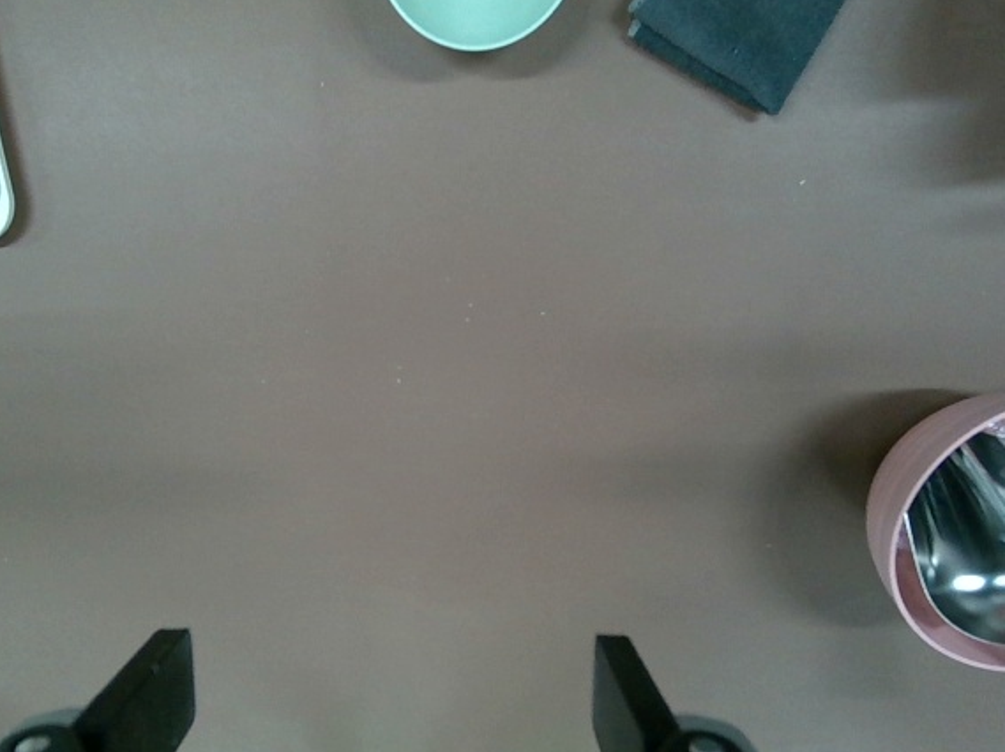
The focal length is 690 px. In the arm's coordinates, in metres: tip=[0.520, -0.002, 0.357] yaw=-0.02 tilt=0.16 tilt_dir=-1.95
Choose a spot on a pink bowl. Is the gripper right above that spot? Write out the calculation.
Pink bowl: pixel (928, 443)
Where the gripper would land: (450, 358)
Gap right in the image ≈ 0.309 m
Gap up in the image ≈ -0.043 m
Image right, in the arm's axes = (cos(yaw), sin(yaw)) = (cos(-0.02), sin(-0.02)) = (1.000, -0.020)
Image up, in the arm's axes = (-sin(yaw), cos(yaw)) = (0.020, 1.000)
Move = gap right × image right + gap up × image up = 0.309 × (1.000, -0.020) + (-0.043) × (0.020, 1.000) = (0.308, -0.049) m
Target = tip + move = (0.520, -0.002) + (0.308, -0.049) = (0.828, -0.051) m
Length of the move = √(0.308² + (-0.049)²) = 0.312 m
Lined up (within 0.02 m)? 0.312 ≥ 0.02, so no
